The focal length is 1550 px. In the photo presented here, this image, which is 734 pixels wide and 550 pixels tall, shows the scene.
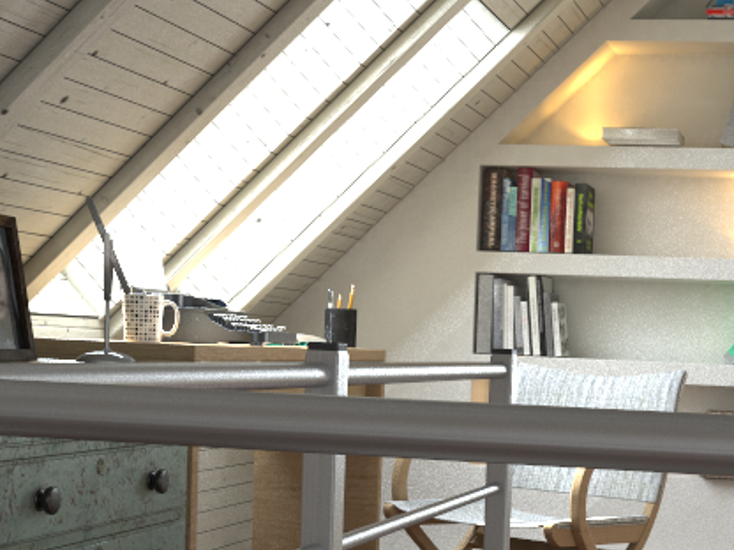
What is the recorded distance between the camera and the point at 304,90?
153 inches

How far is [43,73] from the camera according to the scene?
110 inches

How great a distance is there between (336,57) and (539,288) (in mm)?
1269

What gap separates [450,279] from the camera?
4.91 m

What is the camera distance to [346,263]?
5012 mm

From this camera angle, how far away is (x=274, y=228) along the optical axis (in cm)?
457

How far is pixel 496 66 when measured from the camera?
4408mm

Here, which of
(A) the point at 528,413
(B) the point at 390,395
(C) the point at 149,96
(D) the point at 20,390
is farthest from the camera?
(B) the point at 390,395

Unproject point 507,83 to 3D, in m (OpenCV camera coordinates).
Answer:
(0.43, -0.57, 4.77)

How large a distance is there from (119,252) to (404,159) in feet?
3.04

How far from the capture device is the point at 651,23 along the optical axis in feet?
15.6

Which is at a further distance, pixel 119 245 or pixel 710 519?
pixel 710 519

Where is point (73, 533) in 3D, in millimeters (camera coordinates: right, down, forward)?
(-501, 446, 2713)

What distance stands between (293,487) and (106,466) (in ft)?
5.76

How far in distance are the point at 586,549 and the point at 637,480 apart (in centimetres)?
37

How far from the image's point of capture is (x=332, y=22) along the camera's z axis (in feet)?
12.7

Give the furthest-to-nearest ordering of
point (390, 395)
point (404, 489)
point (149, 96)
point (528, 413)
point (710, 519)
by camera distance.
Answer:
point (390, 395)
point (710, 519)
point (404, 489)
point (149, 96)
point (528, 413)

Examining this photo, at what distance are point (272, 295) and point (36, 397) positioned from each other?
4199mm

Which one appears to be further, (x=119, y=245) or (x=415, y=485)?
(x=415, y=485)

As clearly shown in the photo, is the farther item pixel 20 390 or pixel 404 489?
pixel 404 489

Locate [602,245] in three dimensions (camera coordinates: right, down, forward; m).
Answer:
(0.75, -0.09, 4.97)

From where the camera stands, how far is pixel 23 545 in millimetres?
2559

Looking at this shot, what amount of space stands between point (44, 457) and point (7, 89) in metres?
0.64
